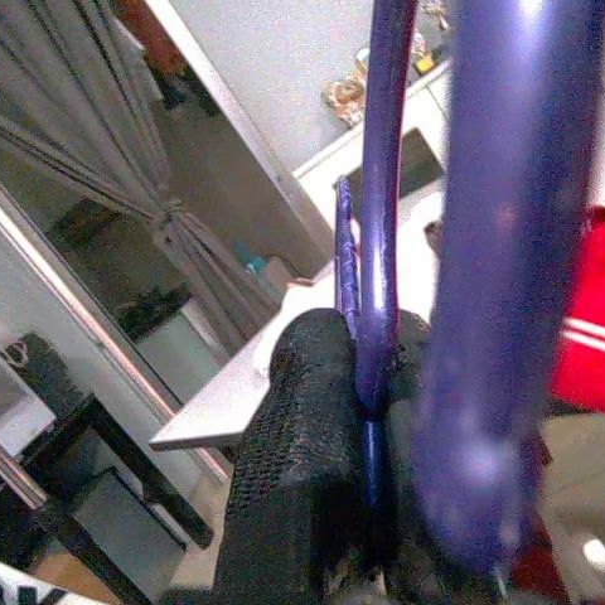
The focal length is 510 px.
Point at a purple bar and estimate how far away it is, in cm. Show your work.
Location: (512, 252)
Edges: (438, 276), (571, 289)
Span in the image = sqrt((571 - 438)^2 + (289 - 276)^2) = 134 px
Real span: about 1.3 cm
Depth = focal length * real span / span in the image = 510 * 1.3 / 134 = 4.9 cm
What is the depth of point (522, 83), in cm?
4.6
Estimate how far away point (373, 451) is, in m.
0.07
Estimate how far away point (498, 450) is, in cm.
5.7
